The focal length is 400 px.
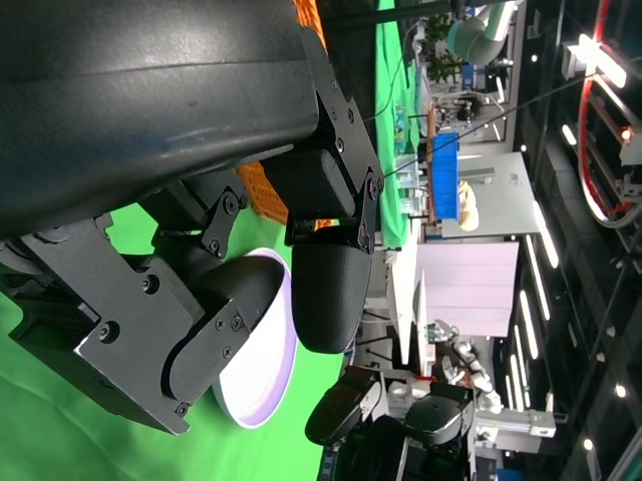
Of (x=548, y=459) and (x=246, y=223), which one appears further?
(x=548, y=459)

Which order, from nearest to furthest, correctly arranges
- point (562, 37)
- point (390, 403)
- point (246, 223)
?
point (246, 223), point (390, 403), point (562, 37)

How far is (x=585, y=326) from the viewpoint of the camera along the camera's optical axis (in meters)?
4.867

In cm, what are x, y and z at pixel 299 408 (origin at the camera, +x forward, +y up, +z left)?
(62.0, -26.3, 4.5)

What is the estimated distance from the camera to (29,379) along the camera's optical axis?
23.4cm

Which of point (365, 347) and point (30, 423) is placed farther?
point (365, 347)

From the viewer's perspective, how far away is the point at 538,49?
5245 millimetres

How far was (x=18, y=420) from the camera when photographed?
23.2 centimetres

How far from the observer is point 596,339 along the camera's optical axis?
4710mm

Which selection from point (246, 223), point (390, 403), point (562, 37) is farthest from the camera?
point (562, 37)

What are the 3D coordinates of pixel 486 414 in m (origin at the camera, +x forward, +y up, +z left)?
(2.755, -1.218, -1.114)

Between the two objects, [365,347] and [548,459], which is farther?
[548,459]

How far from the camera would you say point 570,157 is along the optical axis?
16.849 ft

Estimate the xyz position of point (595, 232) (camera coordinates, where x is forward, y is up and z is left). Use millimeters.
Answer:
(4665, 108, -3201)

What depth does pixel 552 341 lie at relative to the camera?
523.7 centimetres

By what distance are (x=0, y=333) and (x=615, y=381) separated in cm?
565.4

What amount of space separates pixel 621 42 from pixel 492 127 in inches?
74.36

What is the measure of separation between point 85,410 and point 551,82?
6499 mm

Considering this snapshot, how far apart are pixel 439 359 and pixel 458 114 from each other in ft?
13.569

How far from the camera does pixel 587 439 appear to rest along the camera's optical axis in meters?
4.936

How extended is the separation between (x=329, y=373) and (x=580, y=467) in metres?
5.993

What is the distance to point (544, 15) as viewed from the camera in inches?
197.98

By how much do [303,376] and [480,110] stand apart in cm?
607.6
